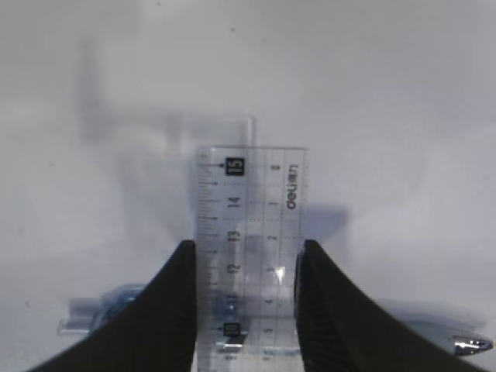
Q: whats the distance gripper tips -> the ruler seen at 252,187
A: Around 23 mm
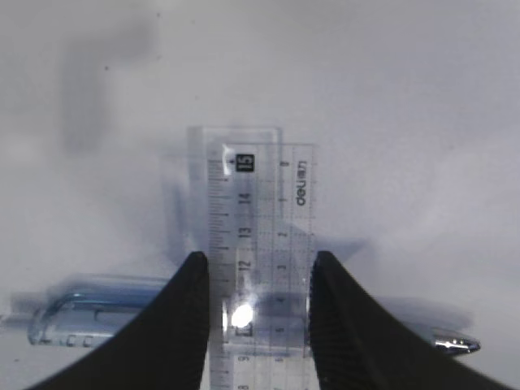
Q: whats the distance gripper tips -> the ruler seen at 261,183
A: Around 25 mm
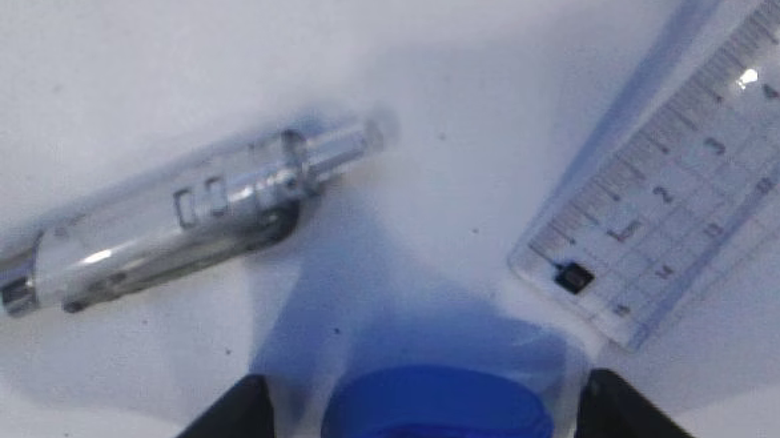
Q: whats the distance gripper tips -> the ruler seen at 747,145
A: Around 68 mm
